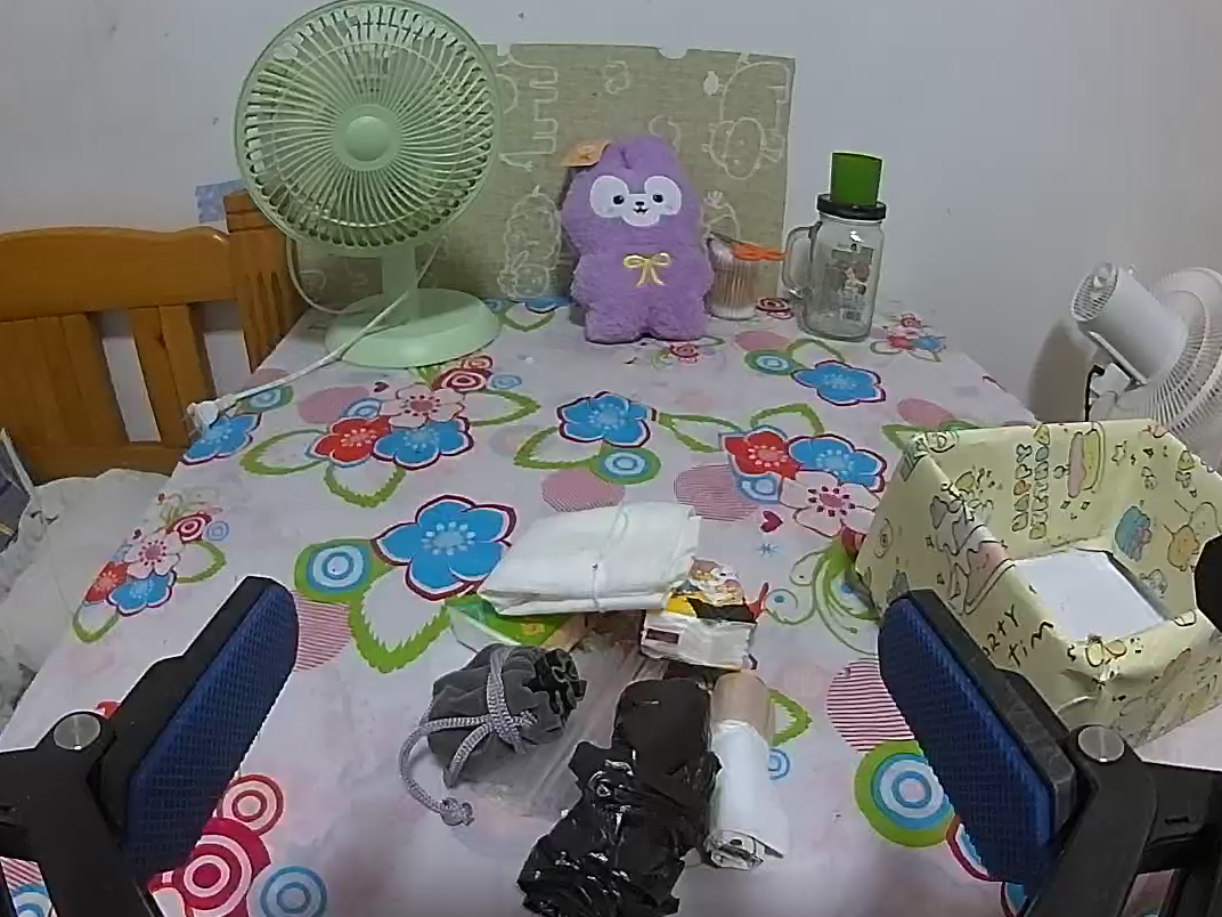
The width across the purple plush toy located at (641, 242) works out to 13.1 centimetres.
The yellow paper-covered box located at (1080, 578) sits 33.6 centimetres from the camera.
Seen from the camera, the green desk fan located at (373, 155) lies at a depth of 50.3 centimetres.
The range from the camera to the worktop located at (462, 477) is 46.8 centimetres.
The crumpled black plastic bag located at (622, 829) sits 20.1 centimetres from the camera.
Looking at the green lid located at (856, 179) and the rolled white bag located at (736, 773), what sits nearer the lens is the rolled white bag.
